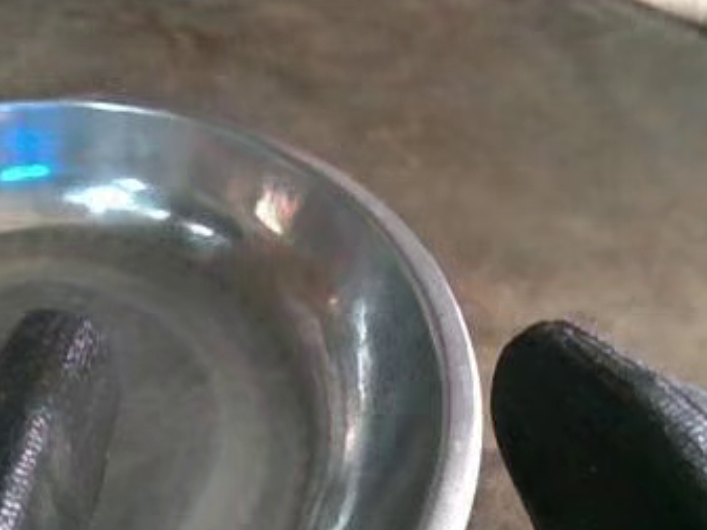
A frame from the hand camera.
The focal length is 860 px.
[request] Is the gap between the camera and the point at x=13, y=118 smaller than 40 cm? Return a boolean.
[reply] True
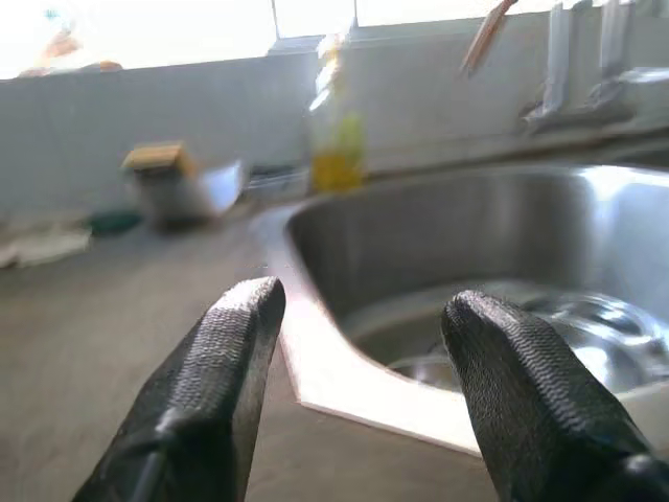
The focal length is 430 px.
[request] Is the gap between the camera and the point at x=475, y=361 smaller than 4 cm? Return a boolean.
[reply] False
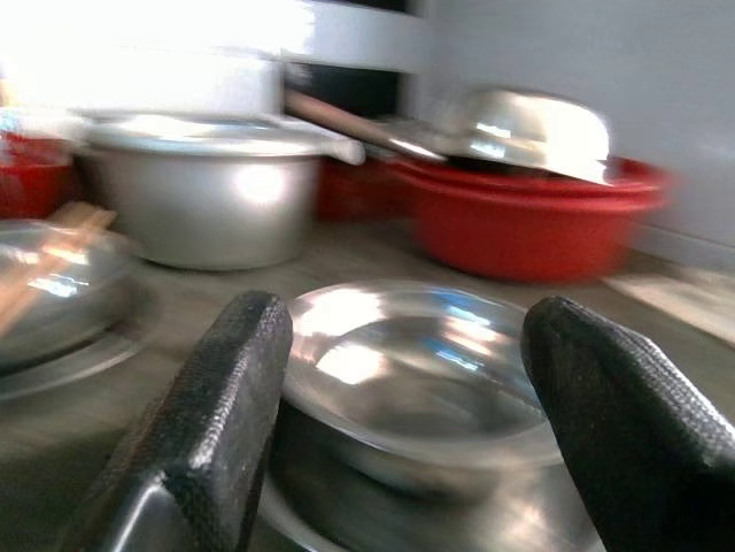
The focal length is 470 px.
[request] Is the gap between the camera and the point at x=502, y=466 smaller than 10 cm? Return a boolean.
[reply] False
